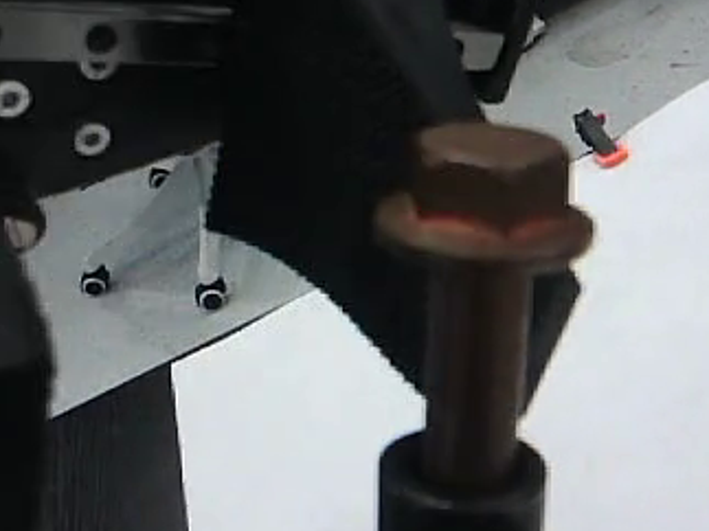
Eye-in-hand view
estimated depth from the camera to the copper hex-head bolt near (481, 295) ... 89 mm
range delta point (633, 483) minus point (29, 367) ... 359 mm
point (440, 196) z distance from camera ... 85 mm
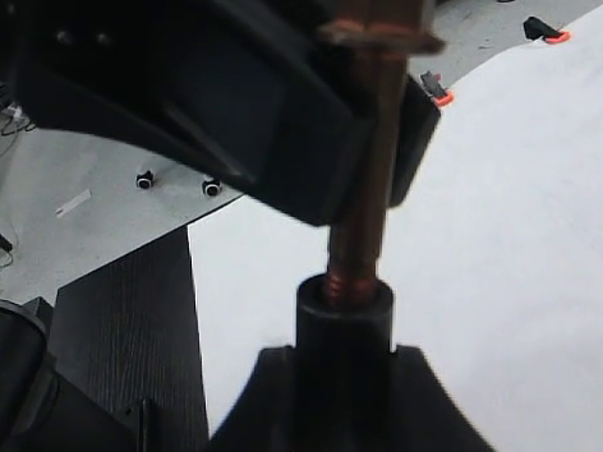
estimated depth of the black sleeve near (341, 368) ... 104 mm
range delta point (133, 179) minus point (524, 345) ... 2014 mm
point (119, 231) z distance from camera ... 2184 mm
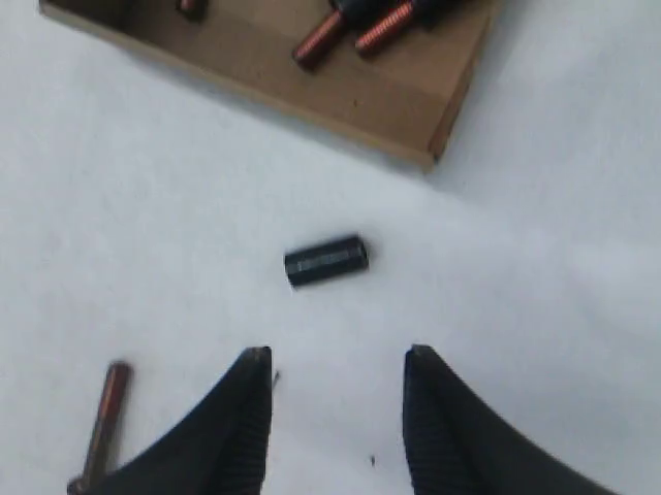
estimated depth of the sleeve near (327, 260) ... 224 mm
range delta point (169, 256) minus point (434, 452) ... 146 mm
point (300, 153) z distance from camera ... 227 mm
